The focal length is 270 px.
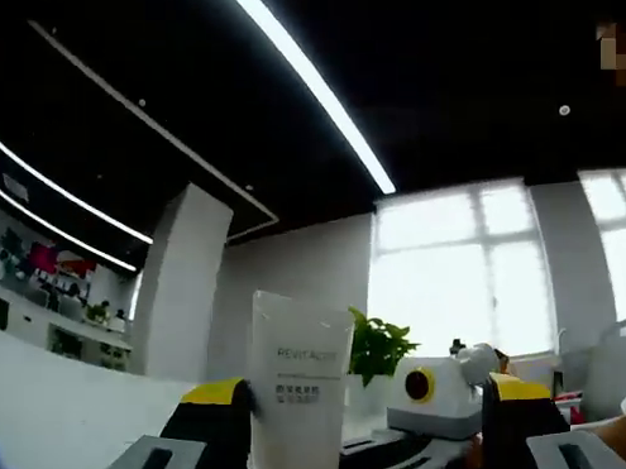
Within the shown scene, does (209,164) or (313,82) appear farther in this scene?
(209,164)

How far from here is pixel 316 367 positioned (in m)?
0.108

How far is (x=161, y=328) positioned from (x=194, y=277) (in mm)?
676

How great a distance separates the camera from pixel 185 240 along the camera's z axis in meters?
2.704

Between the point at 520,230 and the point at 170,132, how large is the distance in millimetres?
3356

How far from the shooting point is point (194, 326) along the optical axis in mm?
2509

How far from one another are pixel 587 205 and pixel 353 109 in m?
2.442

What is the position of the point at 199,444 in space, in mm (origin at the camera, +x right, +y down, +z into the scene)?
(-39, 61, 57)

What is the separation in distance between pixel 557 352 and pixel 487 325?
68.2 centimetres

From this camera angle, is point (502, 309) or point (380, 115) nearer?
point (502, 309)

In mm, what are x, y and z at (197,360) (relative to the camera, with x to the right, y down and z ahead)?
(-1264, 1268, 2405)

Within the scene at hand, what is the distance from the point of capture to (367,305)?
7.899 feet

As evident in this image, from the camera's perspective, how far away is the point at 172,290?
2.436m

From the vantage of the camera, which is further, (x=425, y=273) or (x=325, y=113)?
(x=425, y=273)

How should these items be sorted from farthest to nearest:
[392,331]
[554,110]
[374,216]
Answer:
[374,216]
[554,110]
[392,331]

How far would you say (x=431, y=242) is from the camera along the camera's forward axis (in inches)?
92.31

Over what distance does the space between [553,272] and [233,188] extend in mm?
3250

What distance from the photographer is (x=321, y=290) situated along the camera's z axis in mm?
2774

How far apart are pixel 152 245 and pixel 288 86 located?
2.308 metres

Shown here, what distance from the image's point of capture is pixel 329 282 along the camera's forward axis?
2767mm

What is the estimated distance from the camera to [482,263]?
1.982 metres

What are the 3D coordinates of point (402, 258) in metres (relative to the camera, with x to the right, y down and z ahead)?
(0.851, 0.225, 2.439)

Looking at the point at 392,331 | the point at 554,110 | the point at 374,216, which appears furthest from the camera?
the point at 374,216
